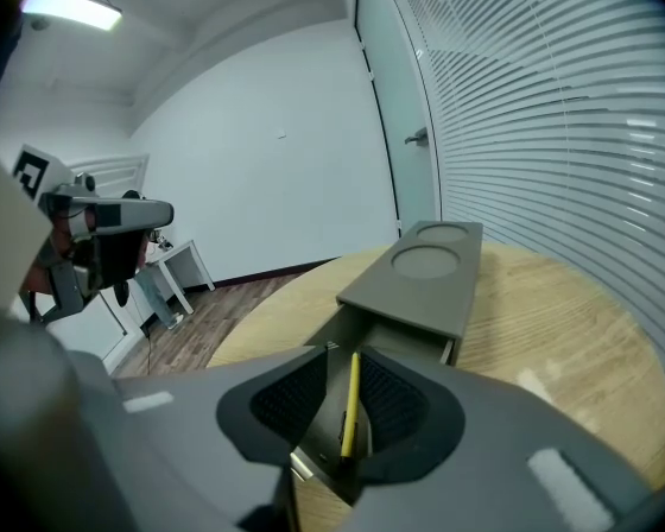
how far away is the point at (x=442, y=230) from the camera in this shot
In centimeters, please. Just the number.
25.6
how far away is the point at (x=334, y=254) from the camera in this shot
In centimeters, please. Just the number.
191.2
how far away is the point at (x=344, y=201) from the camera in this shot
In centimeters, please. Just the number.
161.8
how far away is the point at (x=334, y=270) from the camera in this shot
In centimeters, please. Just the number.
38.2
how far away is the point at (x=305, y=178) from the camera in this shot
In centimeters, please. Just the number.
154.9
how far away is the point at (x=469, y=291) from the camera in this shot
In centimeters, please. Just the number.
12.8
